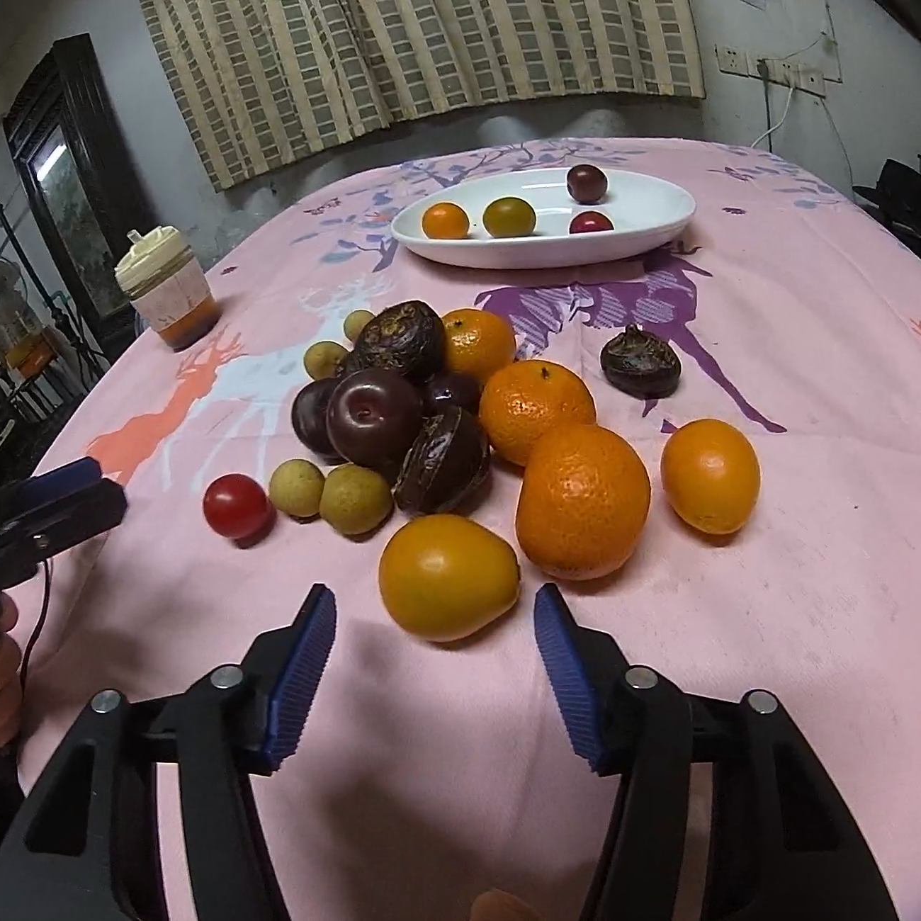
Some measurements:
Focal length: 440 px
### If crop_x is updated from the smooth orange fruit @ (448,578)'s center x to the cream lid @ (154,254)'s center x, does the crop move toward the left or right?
left

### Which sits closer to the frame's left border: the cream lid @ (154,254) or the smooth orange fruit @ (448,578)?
the cream lid

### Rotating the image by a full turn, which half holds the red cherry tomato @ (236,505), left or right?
left

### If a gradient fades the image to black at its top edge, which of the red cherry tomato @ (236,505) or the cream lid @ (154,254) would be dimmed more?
the cream lid

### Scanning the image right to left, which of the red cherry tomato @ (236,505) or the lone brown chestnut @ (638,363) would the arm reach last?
the red cherry tomato

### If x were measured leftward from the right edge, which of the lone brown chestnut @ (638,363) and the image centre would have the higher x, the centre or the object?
the centre

